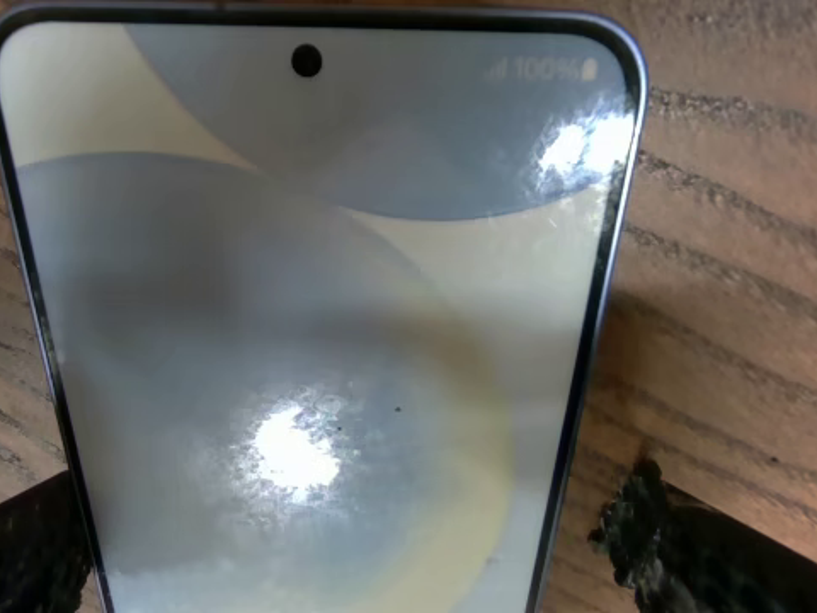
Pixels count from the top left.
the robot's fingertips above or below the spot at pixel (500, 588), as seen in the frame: above
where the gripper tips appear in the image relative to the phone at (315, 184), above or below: below
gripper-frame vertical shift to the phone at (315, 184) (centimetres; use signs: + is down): -6
